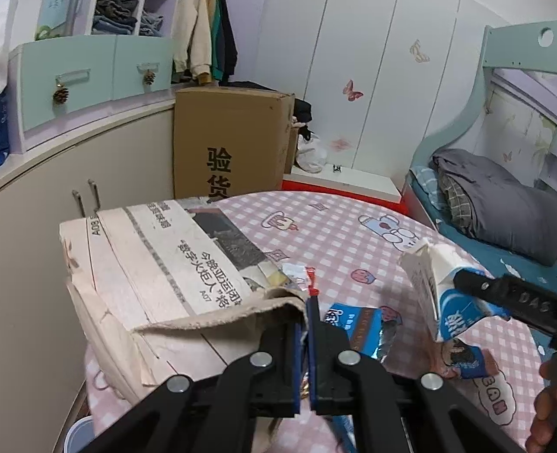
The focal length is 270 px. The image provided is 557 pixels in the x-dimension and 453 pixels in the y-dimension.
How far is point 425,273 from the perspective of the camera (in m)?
0.213

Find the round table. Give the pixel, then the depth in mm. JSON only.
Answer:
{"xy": [341, 226], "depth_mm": 417}

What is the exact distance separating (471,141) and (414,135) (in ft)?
1.410

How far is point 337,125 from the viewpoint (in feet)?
5.121

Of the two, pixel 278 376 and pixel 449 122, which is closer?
pixel 278 376

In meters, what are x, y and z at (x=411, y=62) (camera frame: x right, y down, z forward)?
(0.780, -1.014, 1.249)

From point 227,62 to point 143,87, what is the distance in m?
0.494

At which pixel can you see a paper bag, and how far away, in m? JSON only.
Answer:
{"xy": [147, 278], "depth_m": 0.111}

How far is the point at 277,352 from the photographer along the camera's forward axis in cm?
8.2

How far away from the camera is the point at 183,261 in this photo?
0.413ft

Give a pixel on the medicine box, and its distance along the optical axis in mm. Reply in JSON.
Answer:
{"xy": [445, 295], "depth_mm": 184}

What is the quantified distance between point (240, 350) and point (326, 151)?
5.512 ft

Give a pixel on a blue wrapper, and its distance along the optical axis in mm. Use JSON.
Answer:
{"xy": [358, 326], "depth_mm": 224}

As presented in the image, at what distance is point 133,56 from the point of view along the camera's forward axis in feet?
2.359

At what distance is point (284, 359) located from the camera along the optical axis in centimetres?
7.8

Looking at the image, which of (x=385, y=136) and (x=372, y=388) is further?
(x=385, y=136)

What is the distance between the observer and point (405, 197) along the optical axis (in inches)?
62.99

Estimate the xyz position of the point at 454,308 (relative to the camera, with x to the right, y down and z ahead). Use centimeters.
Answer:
(14.2, 6.6, 17.4)

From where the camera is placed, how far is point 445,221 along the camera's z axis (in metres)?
1.133

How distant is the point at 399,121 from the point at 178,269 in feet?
5.598

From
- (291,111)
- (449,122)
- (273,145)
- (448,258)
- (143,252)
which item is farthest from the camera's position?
(449,122)
